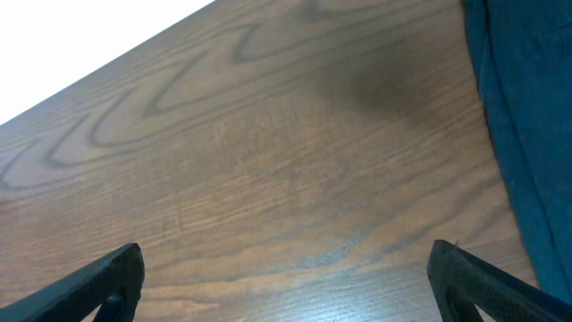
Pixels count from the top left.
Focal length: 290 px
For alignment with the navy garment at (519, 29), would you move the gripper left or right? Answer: Right
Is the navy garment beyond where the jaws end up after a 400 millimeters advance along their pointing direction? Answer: Nope
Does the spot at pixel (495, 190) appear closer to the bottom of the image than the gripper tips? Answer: Nope
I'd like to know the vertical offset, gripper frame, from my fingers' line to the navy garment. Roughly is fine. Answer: 70 millimeters up
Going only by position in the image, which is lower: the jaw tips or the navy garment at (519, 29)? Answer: The jaw tips
